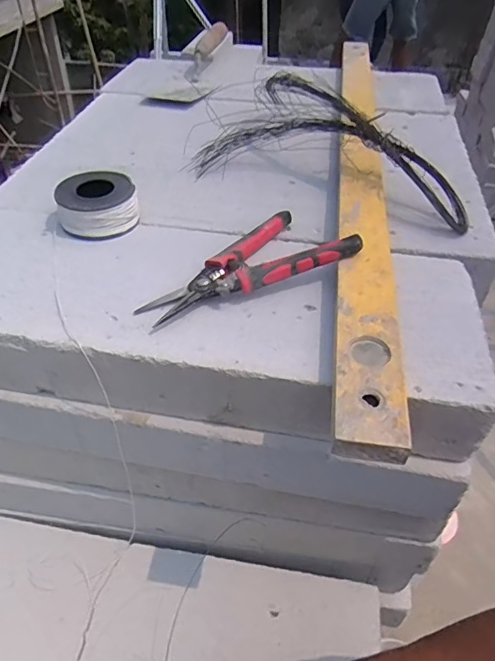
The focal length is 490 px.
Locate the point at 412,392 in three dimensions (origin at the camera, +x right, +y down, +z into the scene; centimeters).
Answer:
(12.7, 4.8, 38.0)

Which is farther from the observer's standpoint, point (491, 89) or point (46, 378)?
point (491, 89)

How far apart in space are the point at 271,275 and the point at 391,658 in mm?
302

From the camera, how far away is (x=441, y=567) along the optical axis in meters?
1.334

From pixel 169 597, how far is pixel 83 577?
0.333 ft

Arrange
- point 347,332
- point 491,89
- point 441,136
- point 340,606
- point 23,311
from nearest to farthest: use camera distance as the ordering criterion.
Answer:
point 347,332 → point 23,311 → point 340,606 → point 441,136 → point 491,89

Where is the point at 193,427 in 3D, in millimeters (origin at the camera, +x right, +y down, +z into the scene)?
(-49, 87, 442)

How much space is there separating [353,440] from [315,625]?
12.85 inches

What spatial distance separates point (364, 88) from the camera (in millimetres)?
794

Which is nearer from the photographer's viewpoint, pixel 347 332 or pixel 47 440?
pixel 347 332

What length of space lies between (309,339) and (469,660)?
243mm

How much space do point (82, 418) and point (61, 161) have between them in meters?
0.387

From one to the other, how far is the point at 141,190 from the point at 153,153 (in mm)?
87

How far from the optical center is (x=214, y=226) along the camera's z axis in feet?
1.828

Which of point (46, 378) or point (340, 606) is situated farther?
point (340, 606)

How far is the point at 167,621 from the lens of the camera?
1.742 feet

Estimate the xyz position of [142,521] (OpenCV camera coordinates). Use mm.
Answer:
(-122, 222, 573)

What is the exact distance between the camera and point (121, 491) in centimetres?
54.1

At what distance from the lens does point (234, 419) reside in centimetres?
43.4

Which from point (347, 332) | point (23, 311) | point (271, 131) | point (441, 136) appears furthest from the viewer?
point (441, 136)

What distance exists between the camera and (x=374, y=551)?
549 millimetres

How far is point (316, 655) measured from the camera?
0.517m

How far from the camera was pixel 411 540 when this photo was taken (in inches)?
20.54
